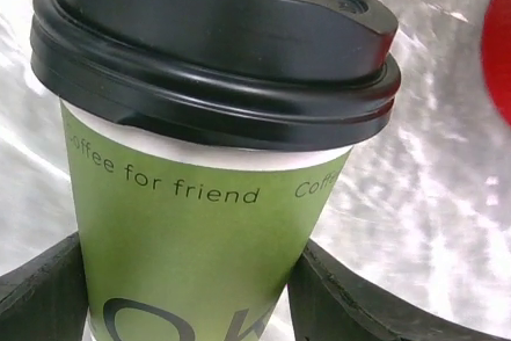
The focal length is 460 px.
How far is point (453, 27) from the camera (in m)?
0.215
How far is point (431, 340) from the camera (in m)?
0.067
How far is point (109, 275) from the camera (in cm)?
12.0
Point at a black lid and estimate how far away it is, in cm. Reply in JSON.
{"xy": [188, 40], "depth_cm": 7.4}
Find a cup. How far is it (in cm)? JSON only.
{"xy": [221, 74], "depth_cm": 7.5}
